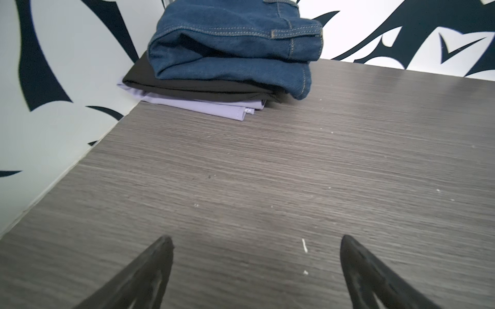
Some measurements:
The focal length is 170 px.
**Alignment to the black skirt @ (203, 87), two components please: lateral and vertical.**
Left: 6.0 cm / up: 5.5 cm

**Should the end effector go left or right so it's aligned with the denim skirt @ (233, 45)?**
Left

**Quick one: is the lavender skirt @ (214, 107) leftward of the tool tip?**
Yes

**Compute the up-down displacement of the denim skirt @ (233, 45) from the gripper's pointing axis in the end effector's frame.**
Up: 9.8 cm

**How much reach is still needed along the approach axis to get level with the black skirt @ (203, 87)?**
16.3 cm

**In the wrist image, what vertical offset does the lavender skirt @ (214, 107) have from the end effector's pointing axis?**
Up: 2.8 cm

